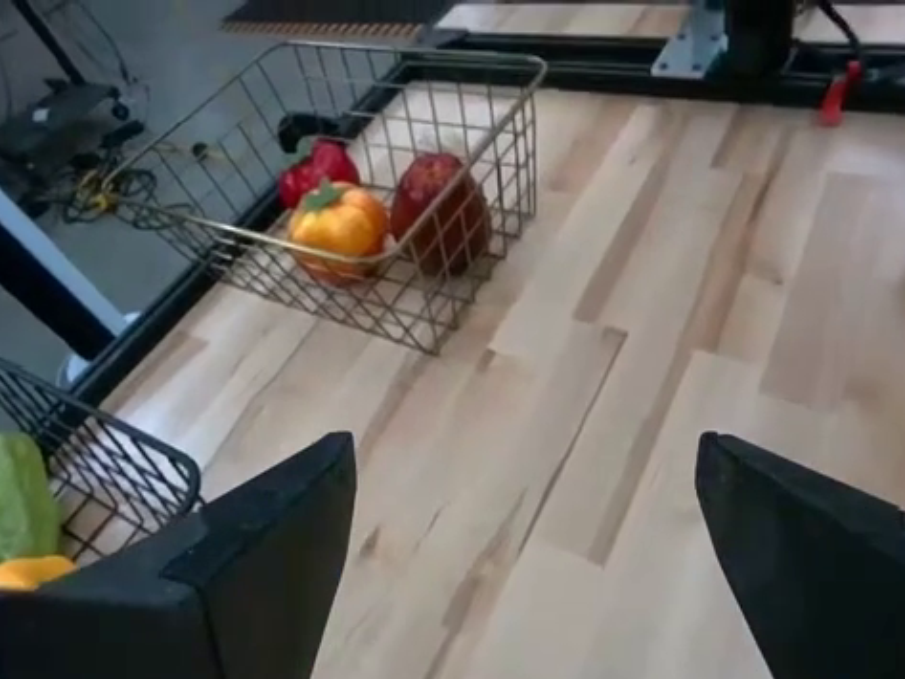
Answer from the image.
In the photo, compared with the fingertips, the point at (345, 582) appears lower.
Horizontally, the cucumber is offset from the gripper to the left.
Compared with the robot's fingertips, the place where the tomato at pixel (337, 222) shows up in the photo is higher.
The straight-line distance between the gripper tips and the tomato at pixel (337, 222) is 0.389 m.
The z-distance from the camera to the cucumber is 0.381 m.
